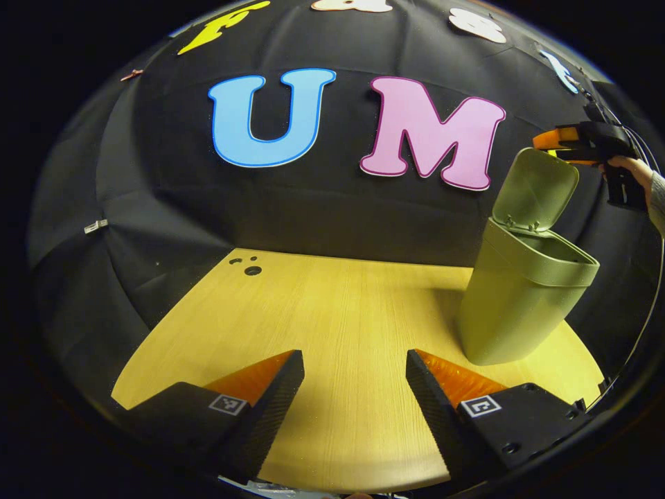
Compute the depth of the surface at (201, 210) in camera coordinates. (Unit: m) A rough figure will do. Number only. 0.56
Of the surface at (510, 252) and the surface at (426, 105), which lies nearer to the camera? surface at (510, 252)
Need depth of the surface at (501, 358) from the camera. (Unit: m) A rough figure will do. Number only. 0.29
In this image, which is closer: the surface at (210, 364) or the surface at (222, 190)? surface at (210, 364)
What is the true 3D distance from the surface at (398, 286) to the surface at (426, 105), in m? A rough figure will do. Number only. 0.54
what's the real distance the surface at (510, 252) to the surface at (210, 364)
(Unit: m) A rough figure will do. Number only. 0.56
